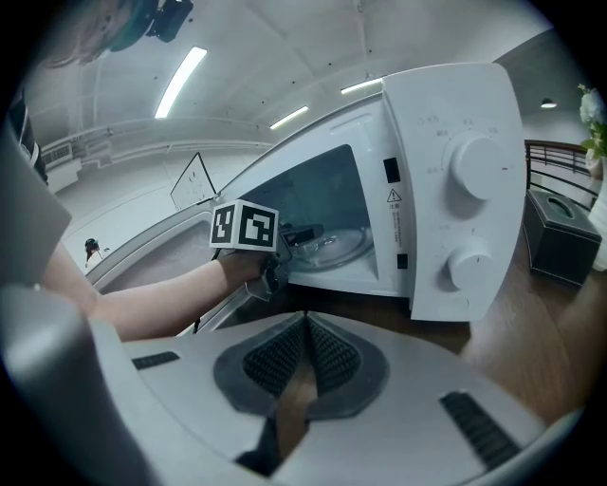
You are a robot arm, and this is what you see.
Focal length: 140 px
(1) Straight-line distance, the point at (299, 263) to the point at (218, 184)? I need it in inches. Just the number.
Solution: 158.7
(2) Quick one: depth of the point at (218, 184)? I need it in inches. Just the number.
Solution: 128.0
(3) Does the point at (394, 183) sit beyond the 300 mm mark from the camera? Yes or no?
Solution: No.
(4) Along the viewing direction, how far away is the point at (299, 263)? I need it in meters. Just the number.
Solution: 0.313
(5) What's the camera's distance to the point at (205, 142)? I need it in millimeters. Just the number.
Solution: 2545
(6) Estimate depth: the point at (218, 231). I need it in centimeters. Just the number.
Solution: 16.8
